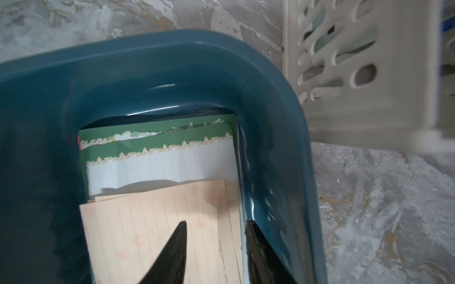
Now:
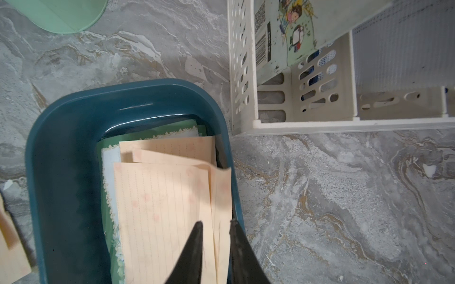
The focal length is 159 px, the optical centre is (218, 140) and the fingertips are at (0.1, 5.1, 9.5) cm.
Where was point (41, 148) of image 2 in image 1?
out of view
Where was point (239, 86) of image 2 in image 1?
[317, 52]
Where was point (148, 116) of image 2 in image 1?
[153, 105]
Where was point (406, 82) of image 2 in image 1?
out of view
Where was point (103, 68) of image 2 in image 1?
[86, 31]
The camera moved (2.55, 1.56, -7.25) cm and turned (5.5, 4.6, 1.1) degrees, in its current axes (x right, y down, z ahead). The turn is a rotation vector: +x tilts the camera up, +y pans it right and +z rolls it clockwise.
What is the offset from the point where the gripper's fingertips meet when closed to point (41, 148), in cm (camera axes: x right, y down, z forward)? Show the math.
Match in image 1: out of view, so can't triangulate
Depth by eye ≈ 13.4 cm
Right of the camera = (x - centre x) * depth / focal length = (41 - 218) * 13.4 / 159 = -14.9 cm
Down from the camera = (y - centre y) * depth / focal length = (148 - 140) * 13.4 / 159 = 0.7 cm
Offset = (right, down, depth) - fingertips = (-14.9, 0.7, 13.4) - (0.1, 5.1, 9.5) = (-15.0, -4.4, 3.9) cm
Between the fingers? no
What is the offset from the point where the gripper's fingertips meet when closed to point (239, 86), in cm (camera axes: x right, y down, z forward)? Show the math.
Match in image 1: (317, 52)
Lens distortion: small
With the camera's turn undone = (317, 52) rotated by (-5.5, -4.6, -1.1) degrees = (295, 73)
Disparity in x = 295 - 239 = 56 px
Pixels from centre = 295 - 218 = 77 px
Depth = (focal length * move right - pixels from centre * move ahead) / disparity = (159 * 2.55 - 77 * (-7.25)) / 56 = (405.45 - (-558.25)) / 56 = 963.7 / 56 = 17.2 cm
Right of the camera ≈ 2.3 cm
Down from the camera ≈ -5.5 cm
Offset = (right, down, depth) - fingertips = (2.3, -5.5, 17.2) - (0.1, 5.1, 9.5) = (2.2, -10.6, 7.7) cm
Between the fingers? no
